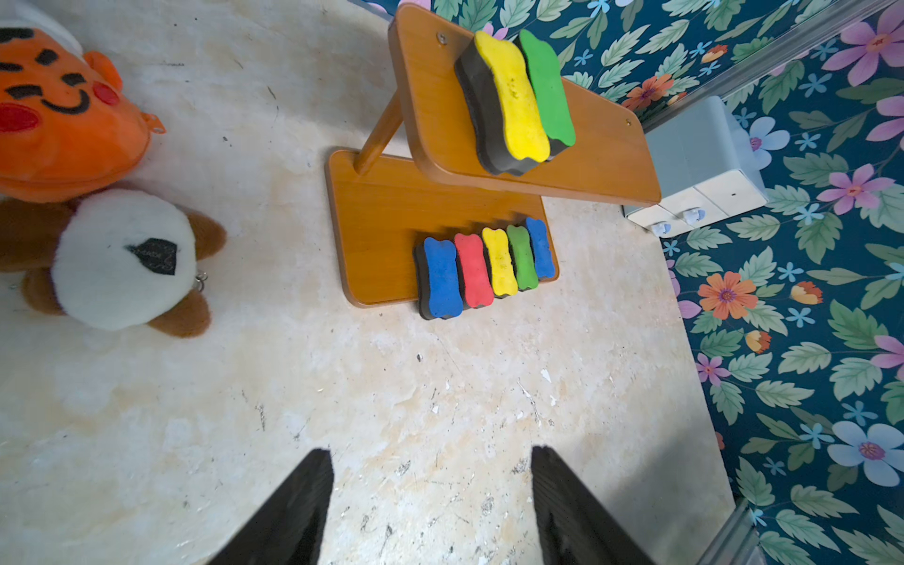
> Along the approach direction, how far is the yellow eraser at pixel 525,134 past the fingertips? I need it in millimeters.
~127 mm
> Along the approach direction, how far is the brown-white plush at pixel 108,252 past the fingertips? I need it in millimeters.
~92 mm
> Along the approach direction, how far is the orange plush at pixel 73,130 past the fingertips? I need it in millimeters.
~110 mm
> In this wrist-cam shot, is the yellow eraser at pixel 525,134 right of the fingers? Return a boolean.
True
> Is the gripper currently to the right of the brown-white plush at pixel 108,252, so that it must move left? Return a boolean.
True
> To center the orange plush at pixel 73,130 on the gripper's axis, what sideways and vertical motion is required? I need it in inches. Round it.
7 in to the left, 3 in up
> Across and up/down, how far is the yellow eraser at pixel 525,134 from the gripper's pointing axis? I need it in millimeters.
48 mm to the right, 79 mm up
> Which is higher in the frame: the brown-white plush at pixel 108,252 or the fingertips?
The brown-white plush at pixel 108,252
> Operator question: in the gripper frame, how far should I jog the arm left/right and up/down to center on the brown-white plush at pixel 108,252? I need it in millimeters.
172 mm to the left, 28 mm up
